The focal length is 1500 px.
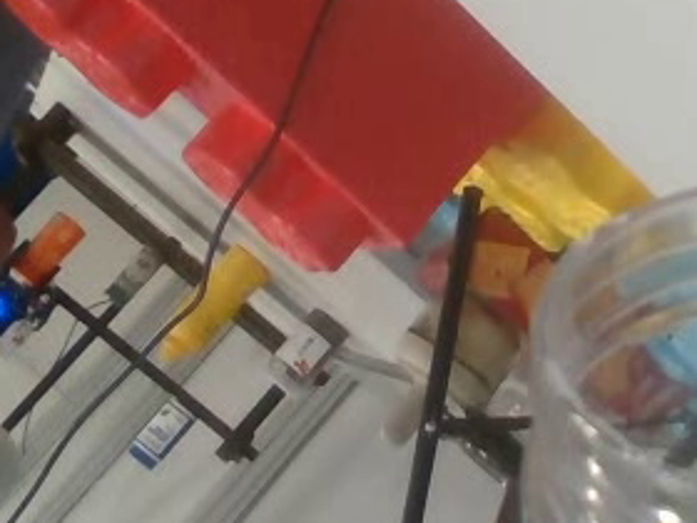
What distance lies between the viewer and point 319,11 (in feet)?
2.903

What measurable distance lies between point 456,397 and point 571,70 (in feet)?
1.727

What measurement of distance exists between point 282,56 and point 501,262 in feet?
1.019

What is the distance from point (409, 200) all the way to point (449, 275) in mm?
223

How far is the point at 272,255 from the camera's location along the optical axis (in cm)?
185.2

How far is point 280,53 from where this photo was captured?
2.891 feet

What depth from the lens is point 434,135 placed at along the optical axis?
898mm

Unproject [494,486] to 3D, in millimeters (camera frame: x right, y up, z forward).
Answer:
(182, -284, 1883)

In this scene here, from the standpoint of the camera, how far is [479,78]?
35.51 inches

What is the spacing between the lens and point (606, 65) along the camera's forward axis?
0.600m

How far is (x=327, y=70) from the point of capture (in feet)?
2.906

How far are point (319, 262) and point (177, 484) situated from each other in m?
2.297

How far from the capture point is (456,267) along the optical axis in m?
1.106

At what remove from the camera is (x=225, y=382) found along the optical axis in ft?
10.089

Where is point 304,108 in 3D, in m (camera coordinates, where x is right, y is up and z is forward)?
(-0.025, 0.089, 0.885)

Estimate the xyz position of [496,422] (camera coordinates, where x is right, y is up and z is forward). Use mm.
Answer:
(108, -118, 1093)
